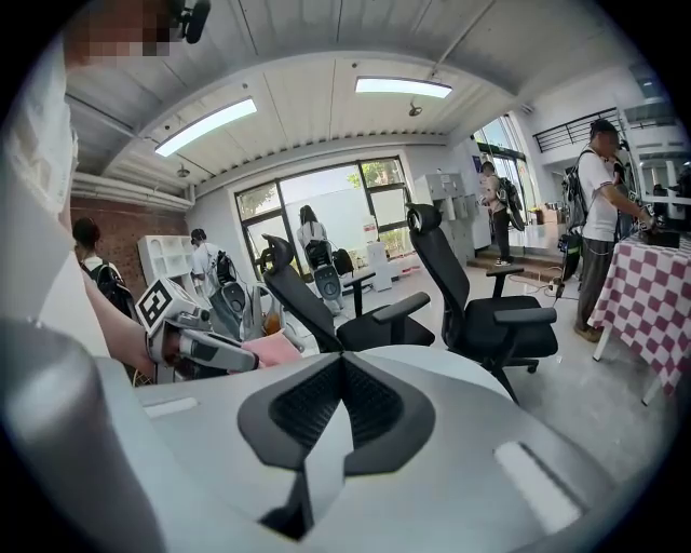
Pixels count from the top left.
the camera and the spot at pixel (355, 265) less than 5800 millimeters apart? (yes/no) Yes.
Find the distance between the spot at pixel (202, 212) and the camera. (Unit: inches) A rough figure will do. About 111 inches.
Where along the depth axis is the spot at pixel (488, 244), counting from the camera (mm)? About 2914 millimeters.
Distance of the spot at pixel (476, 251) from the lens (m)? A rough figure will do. About 2.92 meters.
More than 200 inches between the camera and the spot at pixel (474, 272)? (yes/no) No.
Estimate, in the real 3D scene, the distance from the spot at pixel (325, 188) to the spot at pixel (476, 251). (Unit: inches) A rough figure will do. About 140 inches.
